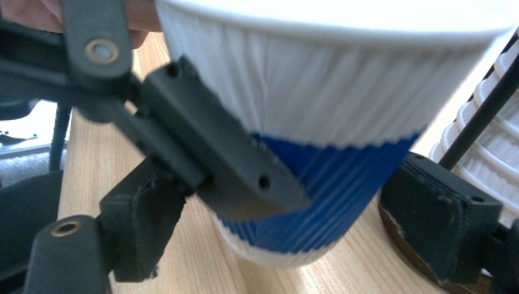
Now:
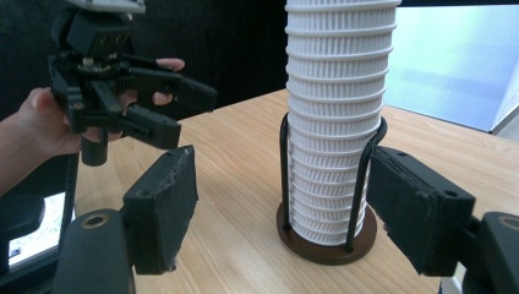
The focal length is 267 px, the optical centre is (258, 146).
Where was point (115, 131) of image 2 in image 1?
moved
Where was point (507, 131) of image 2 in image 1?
out of view
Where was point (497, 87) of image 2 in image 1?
out of view
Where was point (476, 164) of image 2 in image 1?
out of view
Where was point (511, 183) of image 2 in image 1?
out of view
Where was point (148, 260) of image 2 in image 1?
on the gripper
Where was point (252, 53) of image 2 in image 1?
out of view
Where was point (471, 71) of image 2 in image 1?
out of view
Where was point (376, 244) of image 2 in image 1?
out of view
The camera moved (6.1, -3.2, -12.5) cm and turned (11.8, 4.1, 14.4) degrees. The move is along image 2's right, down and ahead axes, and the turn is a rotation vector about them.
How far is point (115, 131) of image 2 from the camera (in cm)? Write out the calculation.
Same point in image 1: it moved, so can't triangulate
Depth by eye ≈ 18.9 cm
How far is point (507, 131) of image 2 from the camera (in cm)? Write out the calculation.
Same point in image 1: out of view, so can't triangulate
Depth by eye ≈ 148.3 cm
